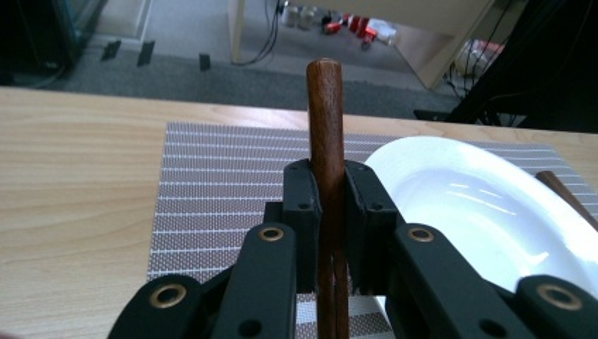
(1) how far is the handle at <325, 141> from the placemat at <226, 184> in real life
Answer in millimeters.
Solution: A string stretched from the placemat at <226, 184> to the handle at <325, 141> would measure 146 mm.
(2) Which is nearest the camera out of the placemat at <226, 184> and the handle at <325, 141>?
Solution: Weighing the placemat at <226, 184> against the handle at <325, 141> for camera distance, the nearer is the handle.
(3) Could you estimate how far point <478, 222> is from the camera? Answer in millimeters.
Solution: Seen from the camera, point <478, 222> lies at a depth of 256 mm.
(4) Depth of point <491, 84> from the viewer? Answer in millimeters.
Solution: The distance from the camera to point <491, 84> is 1344 mm.
